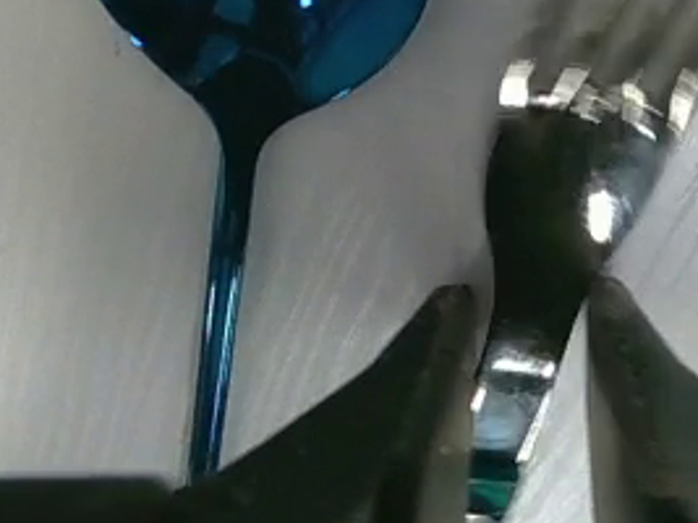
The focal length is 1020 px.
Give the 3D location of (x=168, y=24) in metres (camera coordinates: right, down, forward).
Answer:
(-0.020, -0.026, 0.115)

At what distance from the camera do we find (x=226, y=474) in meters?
0.085

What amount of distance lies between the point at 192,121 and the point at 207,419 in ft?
0.172

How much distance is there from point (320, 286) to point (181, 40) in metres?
0.045

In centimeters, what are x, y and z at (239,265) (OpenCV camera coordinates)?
(-1.5, 0.0, 14.7)

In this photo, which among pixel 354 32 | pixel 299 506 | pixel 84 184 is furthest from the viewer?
pixel 84 184

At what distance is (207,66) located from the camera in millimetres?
118

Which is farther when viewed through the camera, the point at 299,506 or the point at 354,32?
the point at 354,32

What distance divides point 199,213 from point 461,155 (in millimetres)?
37

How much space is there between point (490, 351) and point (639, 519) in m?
0.081

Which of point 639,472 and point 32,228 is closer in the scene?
point 639,472

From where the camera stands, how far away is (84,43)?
12.9 centimetres

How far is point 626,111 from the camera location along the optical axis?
124 mm

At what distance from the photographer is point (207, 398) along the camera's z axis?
0.534 ft

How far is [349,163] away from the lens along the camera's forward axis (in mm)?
135

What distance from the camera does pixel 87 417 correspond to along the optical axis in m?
0.170

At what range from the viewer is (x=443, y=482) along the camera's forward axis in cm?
9.6

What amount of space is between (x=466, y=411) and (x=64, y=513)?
3.43 inches

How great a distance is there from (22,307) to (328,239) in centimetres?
4.7

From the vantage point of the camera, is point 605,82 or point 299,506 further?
point 605,82

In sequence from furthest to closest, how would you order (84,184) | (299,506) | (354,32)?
1. (84,184)
2. (354,32)
3. (299,506)

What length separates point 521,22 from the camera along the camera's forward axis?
0.392 ft

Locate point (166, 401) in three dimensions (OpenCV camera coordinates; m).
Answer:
(-0.027, 0.021, 0.167)
